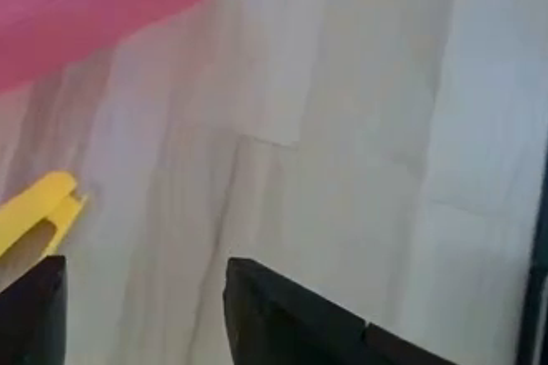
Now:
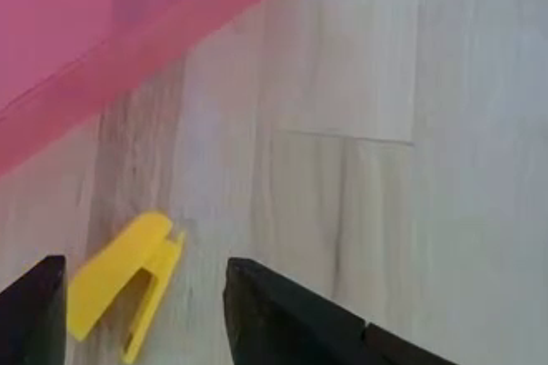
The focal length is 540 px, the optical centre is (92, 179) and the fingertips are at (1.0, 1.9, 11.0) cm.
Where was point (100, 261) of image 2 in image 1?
[11, 206]
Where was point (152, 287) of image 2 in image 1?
[52, 235]
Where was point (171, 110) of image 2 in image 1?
[96, 90]
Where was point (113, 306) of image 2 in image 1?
[16, 245]
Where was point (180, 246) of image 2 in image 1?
[82, 204]
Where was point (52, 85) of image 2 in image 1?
[1, 31]
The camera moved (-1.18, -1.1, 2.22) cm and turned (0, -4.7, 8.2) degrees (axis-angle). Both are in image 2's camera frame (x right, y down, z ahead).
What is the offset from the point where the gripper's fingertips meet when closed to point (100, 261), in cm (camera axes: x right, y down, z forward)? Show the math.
Match in image 1: (11, 206)
Lens distortion: small
Corrected for the turn = (11, 206) rotated by (0, 4.7, -8.2) degrees = (60, 214)
Parallax in y = 214 - 261 = -47 px
Pixels from centre = 214 - 179 = 35 px
Depth = (focal length * move down - pixels from centre * move ahead) / parallax = (540 * (-1.1) - 35 * 2.22) / (-47) = (-594 - 77.7) / (-47) = -671.7 / (-47) = 14.3 cm
Right of the camera = (x - centre x) * depth / focal length = (100 - 92) * 14.3 / 540 = 0.2 cm
Down from the camera = (y - centre y) * depth / focal length = (261 - 179) * 14.3 / 540 = 2.2 cm
From the fingertips = (right, down, depth) - fingertips = (0.2, 2.2, 14.3) - (1.0, 1.9, 11.0) = (-0.8, 0.3, 3.3) cm
If I closed now, would that point be between the fingertips? no
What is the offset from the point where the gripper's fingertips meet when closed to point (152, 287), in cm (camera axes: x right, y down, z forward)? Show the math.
Match in image 1: (52, 235)
Lens distortion: small
Corrected for the turn = (52, 235) rotated by (0, 4.7, -8.2) degrees = (105, 237)
Parallax in y = 237 - 287 = -50 px
Pixels from centre = 237 - 179 = 58 px
Depth = (focal length * move down - pixels from centre * move ahead) / parallax = (540 * (-1.1) - 58 * 2.22) / (-50) = (-594 - 128.76) / (-50) = -722.76 / (-50) = 14.5 cm
Right of the camera = (x - centre x) * depth / focal length = (152 - 92) * 14.5 / 540 = 1.6 cm
Down from the camera = (y - centre y) * depth / focal length = (287 - 179) * 14.5 / 540 = 2.9 cm
From the fingertips = (right, down, depth) - fingertips = (1.6, 2.9, 14.5) - (1.0, 1.9, 11.0) = (0.6, 1.0, 3.5) cm
If I closed now, would that point be between the fingertips? no
